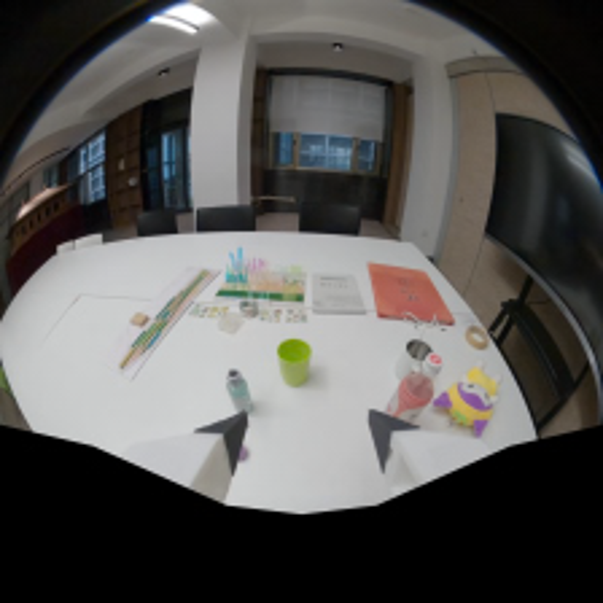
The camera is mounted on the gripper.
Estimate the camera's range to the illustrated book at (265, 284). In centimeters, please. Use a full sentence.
The illustrated book at (265, 284) is at a depth of 83.4 cm.
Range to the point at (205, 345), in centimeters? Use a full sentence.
Relative to the camera, the point at (205, 345) sits at a depth of 59.5 cm.
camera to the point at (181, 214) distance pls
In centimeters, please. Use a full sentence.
The point at (181, 214) has a depth from the camera of 482.6 cm.
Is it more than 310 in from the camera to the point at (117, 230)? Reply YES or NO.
NO
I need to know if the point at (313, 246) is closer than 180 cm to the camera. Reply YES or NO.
YES
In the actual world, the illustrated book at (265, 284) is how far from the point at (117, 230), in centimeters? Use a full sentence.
The distance from the illustrated book at (265, 284) to the point at (117, 230) is 582.5 cm.
